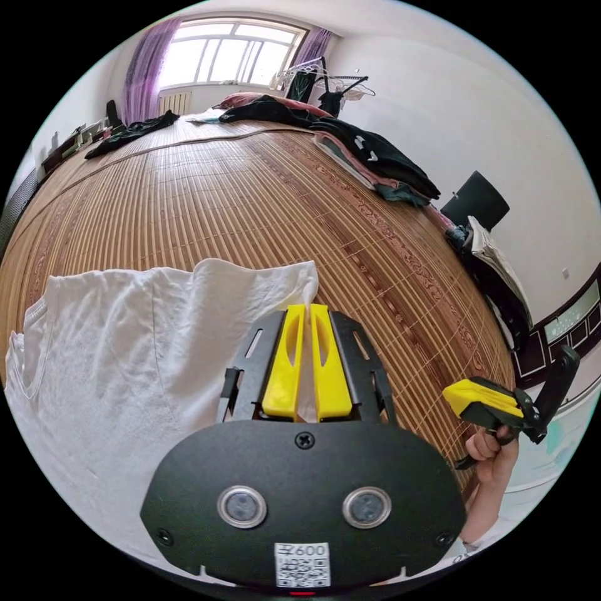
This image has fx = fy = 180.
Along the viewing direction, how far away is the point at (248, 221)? approx. 20.9 centimeters
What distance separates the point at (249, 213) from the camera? approx. 21.6 centimeters
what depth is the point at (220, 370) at approx. 13.0 centimeters
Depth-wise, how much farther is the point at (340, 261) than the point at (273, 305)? approx. 5.5 centimeters
